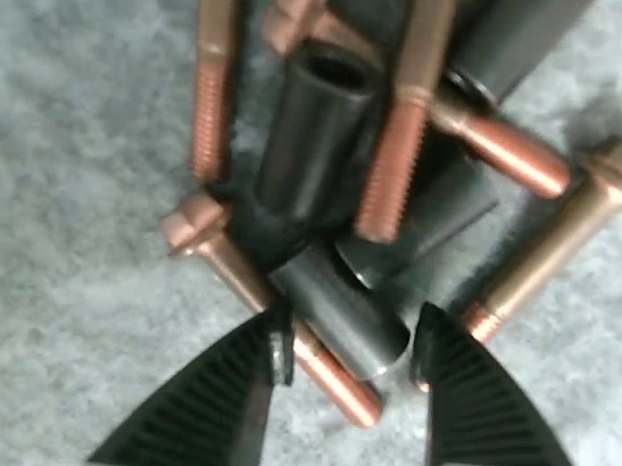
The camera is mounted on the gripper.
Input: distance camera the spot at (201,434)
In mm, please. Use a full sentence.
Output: The spot at (201,434) lies at roughly 87 mm from the camera.
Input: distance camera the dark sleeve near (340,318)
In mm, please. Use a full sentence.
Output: The dark sleeve near (340,318) lies at roughly 112 mm from the camera.
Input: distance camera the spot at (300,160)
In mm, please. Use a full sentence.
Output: The spot at (300,160) lies at roughly 97 mm from the camera.
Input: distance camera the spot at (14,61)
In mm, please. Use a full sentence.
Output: The spot at (14,61) lies at roughly 109 mm from the camera.
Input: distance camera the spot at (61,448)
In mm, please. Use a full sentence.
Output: The spot at (61,448) lies at roughly 149 mm from the camera.
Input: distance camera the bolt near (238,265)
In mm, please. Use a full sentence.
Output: The bolt near (238,265) lies at roughly 117 mm from the camera.
